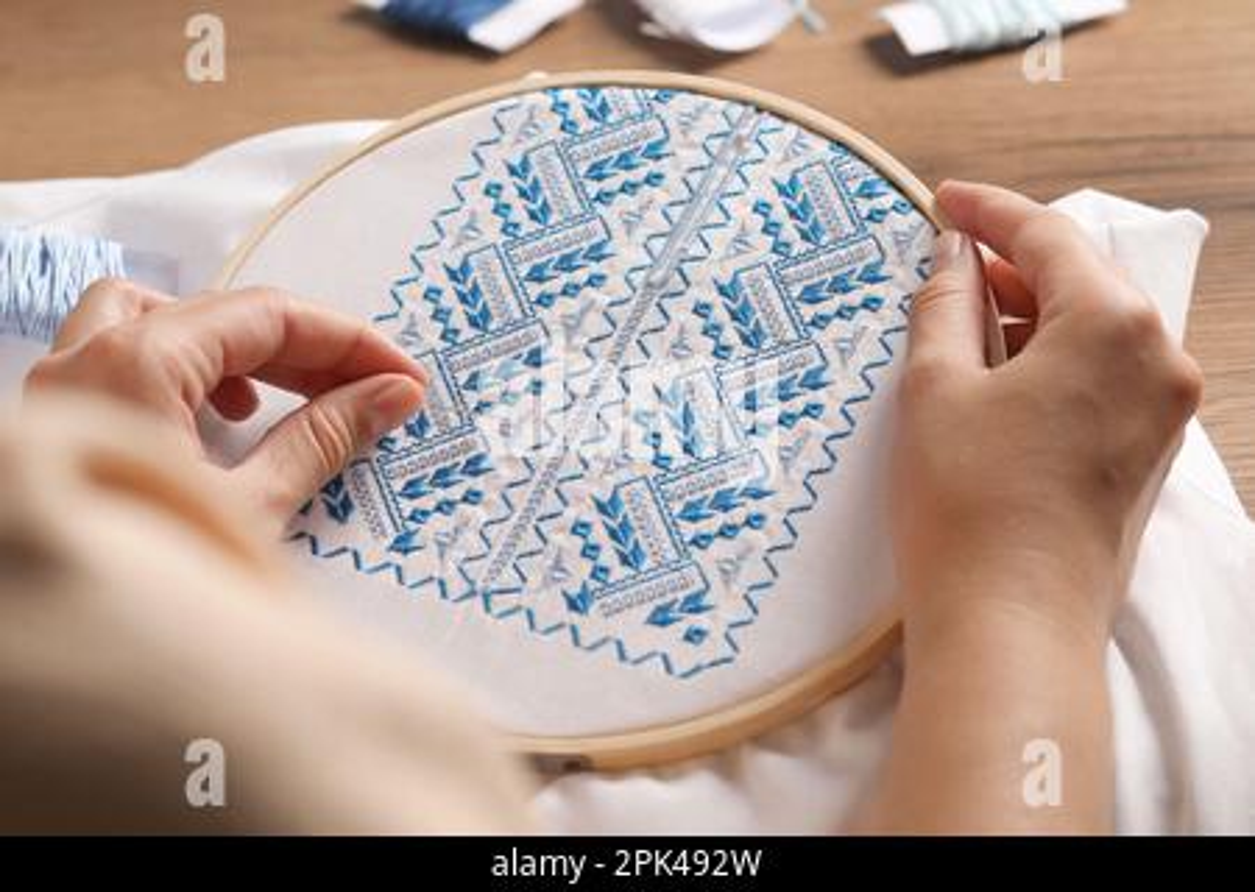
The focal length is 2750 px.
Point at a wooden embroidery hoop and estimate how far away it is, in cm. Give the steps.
Position in the image: (796, 684)
Opposite edges: (573, 76), (740, 740)
Size in pixels = sqrt((740 - 573)^2 + (740 - 76)^2) = 685 px
True size ≈ 18.5 cm
Depth = focal length * true size / size in pixels = 2750 * 18.5 / 685 = 74.3 cm
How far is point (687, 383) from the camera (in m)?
0.782
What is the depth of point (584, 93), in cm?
82.7
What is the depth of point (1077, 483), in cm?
73.1
